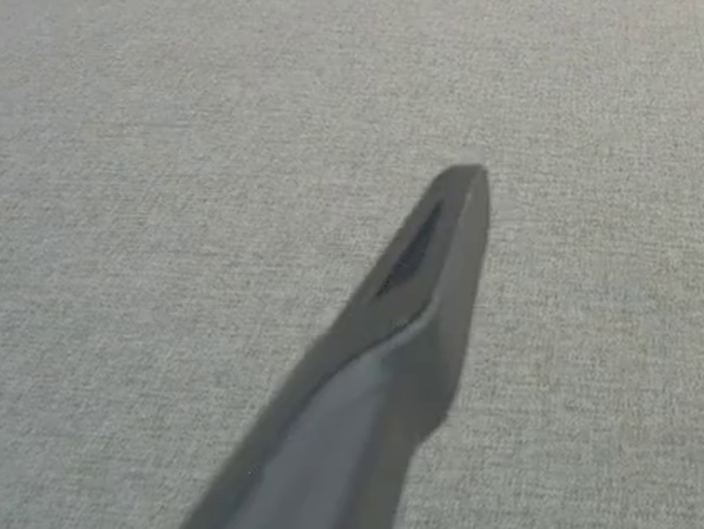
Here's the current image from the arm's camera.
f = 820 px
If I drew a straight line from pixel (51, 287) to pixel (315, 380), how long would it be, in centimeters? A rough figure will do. The segment joining pixel (51, 287) and pixel (315, 380) has a length of 20 cm.
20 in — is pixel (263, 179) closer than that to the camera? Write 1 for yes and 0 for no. 1
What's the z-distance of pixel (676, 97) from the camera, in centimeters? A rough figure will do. The estimated depth of pixel (676, 97) from the camera is 29 cm.
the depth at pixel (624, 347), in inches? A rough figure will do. Pixel (624, 347) lies at roughly 8 in from the camera.
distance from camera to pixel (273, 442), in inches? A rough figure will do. Pixel (273, 442) sits 3 in from the camera.
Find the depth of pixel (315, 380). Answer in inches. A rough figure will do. From the lens, pixel (315, 380) is about 3 in away.
